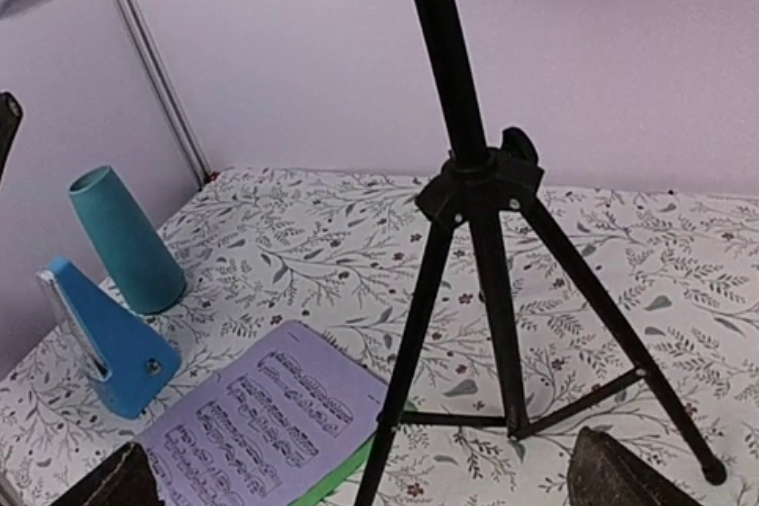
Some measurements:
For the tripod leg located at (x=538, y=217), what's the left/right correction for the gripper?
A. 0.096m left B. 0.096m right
B
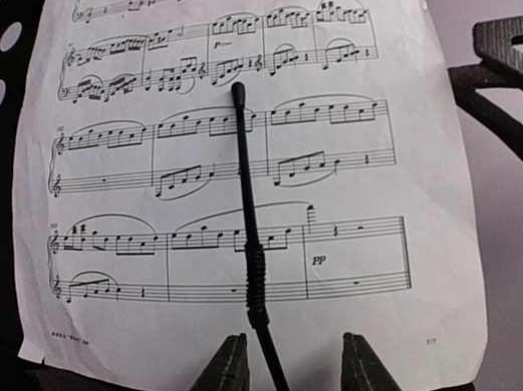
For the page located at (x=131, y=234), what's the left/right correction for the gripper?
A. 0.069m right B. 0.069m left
B
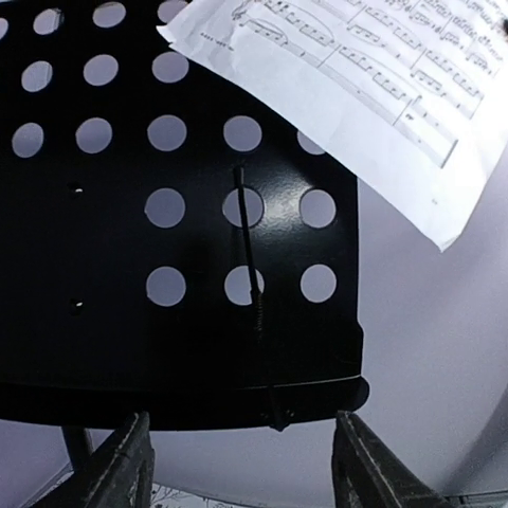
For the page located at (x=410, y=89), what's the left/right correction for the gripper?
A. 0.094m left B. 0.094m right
B
